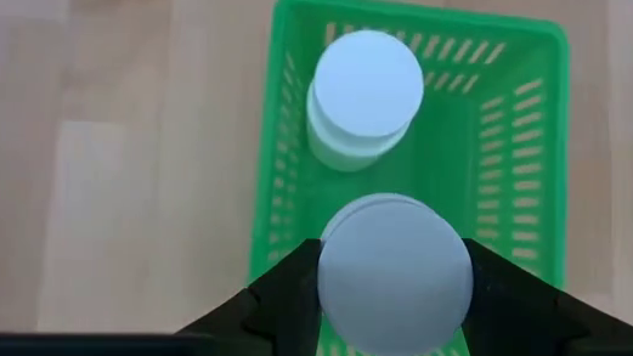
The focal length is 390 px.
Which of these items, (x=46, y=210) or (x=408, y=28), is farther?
(x=46, y=210)

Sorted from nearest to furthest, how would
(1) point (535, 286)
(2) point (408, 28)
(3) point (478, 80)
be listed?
(1) point (535, 286)
(2) point (408, 28)
(3) point (478, 80)

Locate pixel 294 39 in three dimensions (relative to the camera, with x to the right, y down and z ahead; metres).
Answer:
(-0.008, -0.053, 0.154)

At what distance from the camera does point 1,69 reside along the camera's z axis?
0.196 meters

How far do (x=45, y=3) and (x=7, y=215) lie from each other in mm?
104

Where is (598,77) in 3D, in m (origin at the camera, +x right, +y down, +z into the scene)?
(0.156, -0.056, 0.208)

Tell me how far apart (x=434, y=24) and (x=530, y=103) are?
5.3 centimetres

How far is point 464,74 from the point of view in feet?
0.590

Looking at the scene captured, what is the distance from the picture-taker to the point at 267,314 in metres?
0.065

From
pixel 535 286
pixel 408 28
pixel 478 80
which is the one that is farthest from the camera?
pixel 478 80

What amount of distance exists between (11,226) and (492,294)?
208mm

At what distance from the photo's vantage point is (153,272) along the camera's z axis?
0.614ft

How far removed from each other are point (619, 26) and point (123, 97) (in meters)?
0.269

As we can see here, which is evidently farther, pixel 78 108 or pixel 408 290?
pixel 78 108

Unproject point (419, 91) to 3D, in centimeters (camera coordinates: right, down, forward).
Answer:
(3.4, -2.8, 12.8)

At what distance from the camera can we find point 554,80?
5.69 inches

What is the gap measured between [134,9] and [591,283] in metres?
0.272

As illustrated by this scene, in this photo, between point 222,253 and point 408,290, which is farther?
point 222,253

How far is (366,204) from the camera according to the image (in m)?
0.092

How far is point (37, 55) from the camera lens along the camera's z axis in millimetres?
198

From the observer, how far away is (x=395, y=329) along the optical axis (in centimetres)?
8.6

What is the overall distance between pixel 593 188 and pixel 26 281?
0.284 m

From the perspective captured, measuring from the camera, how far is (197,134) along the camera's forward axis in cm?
19.6
